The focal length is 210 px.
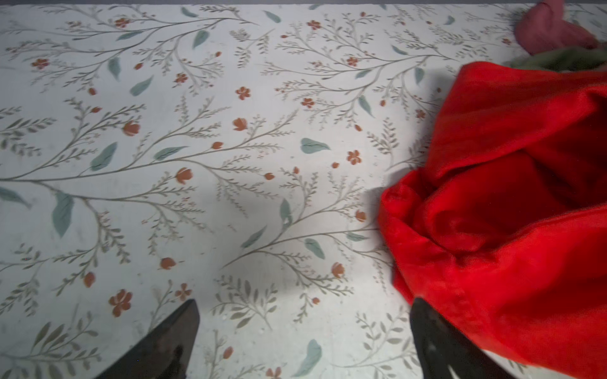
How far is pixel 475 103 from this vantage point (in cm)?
20.2

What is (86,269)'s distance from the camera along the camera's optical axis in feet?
0.553

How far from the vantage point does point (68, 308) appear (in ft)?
0.522

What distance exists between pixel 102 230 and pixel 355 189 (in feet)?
0.746

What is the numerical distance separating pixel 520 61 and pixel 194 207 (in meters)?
0.475

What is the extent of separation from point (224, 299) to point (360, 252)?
0.400ft

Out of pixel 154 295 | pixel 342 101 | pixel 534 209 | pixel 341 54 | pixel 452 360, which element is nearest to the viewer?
pixel 452 360

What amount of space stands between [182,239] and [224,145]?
92 millimetres

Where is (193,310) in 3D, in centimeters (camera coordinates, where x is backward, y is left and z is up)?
(-9.1, 4.7, -4.9)

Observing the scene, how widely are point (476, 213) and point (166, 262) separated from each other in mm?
250

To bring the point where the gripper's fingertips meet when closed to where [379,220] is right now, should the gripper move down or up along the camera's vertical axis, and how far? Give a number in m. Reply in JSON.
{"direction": "up", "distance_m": 0.025}

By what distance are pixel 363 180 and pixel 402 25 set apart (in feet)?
0.823

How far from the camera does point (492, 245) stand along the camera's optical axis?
0.142 meters

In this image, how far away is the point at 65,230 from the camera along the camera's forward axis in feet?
0.577

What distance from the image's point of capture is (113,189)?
19.1cm

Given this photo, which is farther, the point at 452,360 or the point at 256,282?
the point at 256,282

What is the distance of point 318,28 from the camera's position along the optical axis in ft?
0.955

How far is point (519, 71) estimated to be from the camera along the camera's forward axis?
195mm

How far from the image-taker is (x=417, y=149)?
241mm

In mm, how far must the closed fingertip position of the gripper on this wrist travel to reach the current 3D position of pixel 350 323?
105

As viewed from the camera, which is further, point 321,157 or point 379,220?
point 321,157

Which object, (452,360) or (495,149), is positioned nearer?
(452,360)

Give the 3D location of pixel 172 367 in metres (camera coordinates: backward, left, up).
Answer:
(-0.080, 0.049, -0.063)

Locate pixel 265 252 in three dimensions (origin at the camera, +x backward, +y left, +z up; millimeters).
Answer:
(-187, 33, -52)

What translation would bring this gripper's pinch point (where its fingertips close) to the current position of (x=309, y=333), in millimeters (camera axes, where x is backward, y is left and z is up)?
(-77, -6, -57)

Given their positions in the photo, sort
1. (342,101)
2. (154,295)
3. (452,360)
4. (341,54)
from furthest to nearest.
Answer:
(341,54)
(342,101)
(154,295)
(452,360)

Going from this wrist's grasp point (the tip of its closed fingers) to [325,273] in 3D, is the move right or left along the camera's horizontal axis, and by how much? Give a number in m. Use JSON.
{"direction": "right", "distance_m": 0.020}
